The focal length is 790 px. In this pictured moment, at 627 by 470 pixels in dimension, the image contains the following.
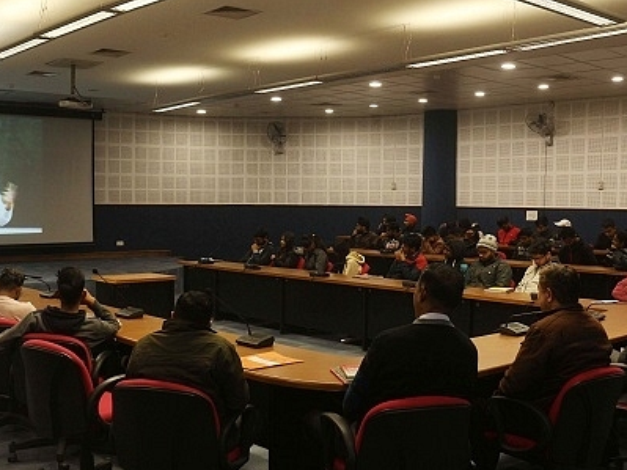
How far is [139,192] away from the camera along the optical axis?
16.0m

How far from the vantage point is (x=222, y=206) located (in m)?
17.0

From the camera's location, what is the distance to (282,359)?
3870mm

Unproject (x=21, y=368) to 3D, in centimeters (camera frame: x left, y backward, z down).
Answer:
(160, -431, 73)

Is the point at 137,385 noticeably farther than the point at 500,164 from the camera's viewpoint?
No

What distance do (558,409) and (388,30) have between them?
223 inches

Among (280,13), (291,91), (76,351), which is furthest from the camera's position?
(291,91)

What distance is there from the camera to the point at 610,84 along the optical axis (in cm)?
1190

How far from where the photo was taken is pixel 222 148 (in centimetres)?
1689

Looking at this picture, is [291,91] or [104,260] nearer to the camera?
[291,91]

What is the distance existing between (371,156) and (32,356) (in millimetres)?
13370

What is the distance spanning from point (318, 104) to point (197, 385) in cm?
1183

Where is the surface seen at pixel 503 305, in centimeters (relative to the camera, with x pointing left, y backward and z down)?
(-158, -658, 59)

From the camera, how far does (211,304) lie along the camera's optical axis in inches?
128

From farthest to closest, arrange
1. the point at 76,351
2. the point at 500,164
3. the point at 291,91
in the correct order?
the point at 500,164 → the point at 291,91 → the point at 76,351

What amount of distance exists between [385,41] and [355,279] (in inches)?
105

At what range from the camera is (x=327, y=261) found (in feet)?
30.5

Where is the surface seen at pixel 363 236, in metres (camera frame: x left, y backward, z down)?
(-0.79, -12.51, 0.03)

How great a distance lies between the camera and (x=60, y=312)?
401cm

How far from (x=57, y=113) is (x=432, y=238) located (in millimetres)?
8257

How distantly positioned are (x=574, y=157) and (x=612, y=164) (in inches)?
27.0

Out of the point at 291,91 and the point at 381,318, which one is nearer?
the point at 381,318

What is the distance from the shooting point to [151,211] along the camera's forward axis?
53.1ft
